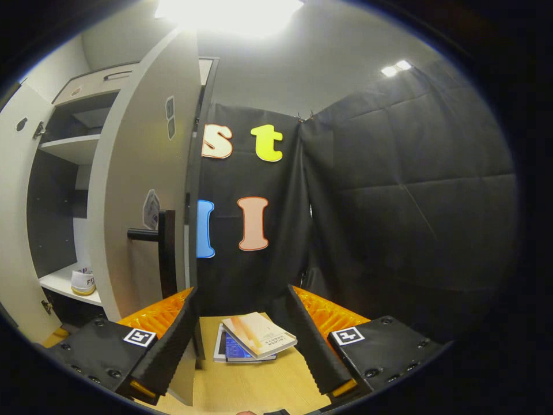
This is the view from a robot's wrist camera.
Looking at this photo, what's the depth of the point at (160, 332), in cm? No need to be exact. 6 cm or so.
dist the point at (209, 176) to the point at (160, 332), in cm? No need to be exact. Somewhere around 86 cm.
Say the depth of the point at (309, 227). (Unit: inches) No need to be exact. The point at (309, 227) sits about 39 in away.
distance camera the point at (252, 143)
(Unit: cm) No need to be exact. About 96 cm from the camera.
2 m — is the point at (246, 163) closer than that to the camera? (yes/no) Yes
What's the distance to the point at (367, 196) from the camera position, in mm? Somewhere near 641 mm.
